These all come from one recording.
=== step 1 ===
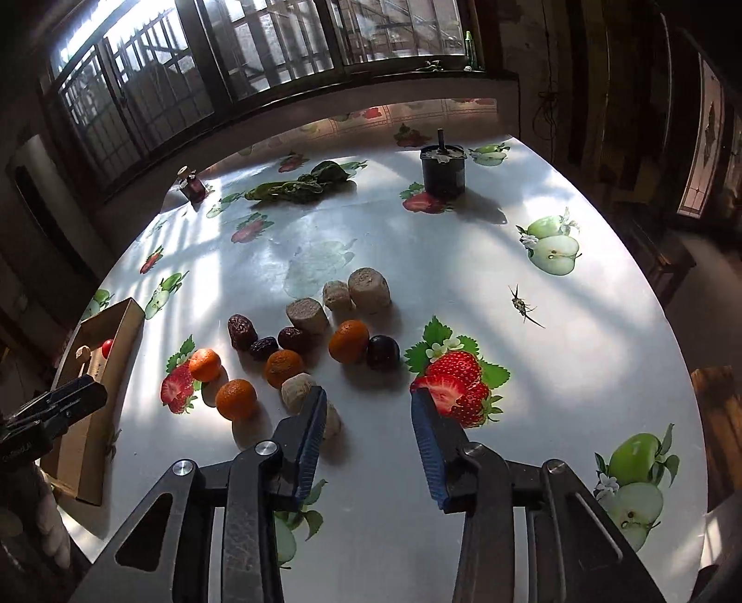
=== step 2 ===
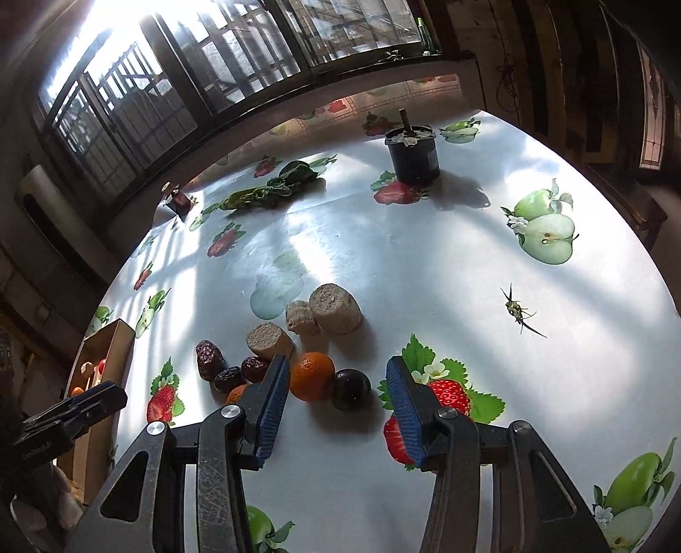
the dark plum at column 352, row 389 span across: 1 inch
